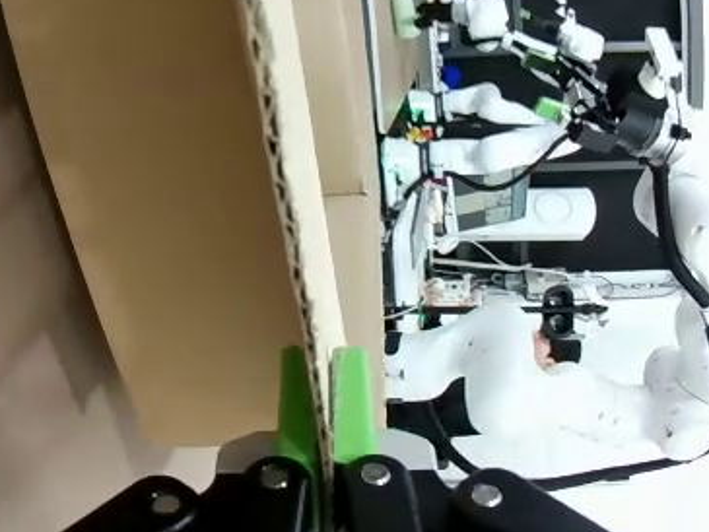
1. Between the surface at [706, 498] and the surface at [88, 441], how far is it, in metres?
Around 3.776m.
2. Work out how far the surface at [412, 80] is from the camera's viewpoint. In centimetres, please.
The camera is 300.8cm from the surface at [412, 80].
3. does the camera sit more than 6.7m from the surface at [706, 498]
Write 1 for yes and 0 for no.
0
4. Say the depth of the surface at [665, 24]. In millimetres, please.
That's 4372mm.
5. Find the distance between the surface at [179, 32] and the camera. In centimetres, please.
18.7cm.
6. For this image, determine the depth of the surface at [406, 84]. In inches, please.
109.6in or so.
